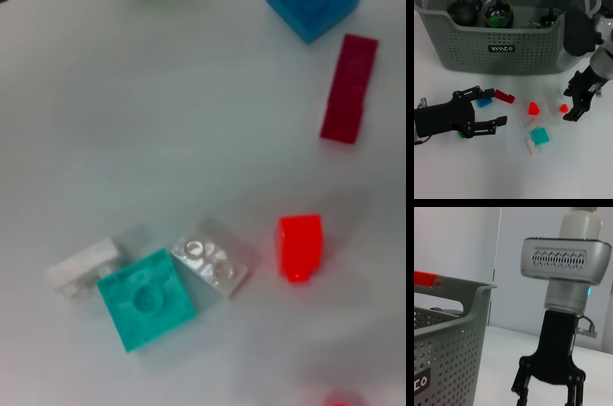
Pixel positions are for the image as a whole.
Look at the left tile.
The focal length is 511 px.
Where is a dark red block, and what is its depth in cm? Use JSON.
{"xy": [349, 88], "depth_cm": 23.2}
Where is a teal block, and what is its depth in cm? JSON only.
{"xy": [148, 298], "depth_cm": 21.3}
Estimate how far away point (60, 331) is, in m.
0.22
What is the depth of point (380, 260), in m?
0.22
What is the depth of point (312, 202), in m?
0.23
